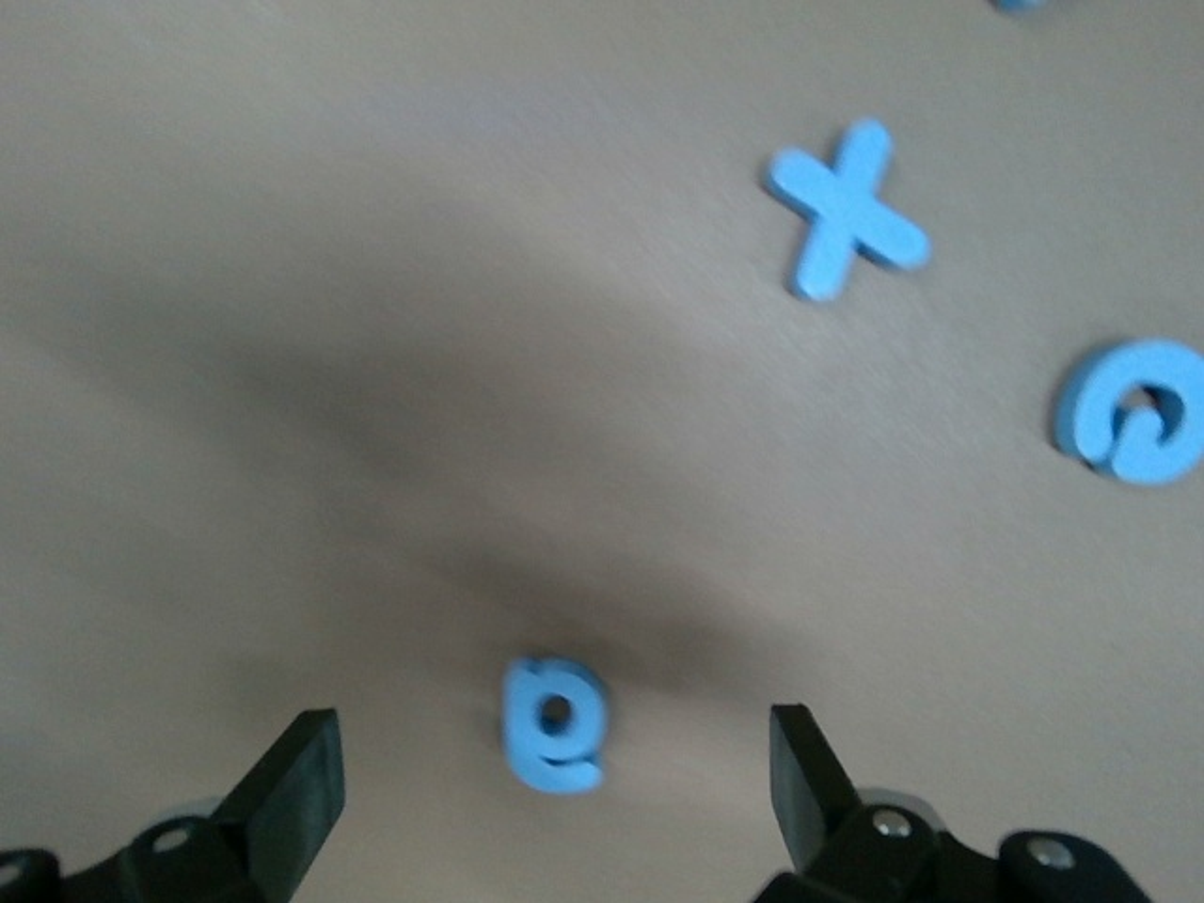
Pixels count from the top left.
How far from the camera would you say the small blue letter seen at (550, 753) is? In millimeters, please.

Close to 177 millimeters.

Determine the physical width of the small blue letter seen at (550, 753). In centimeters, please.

Just about 2.5 centimeters.

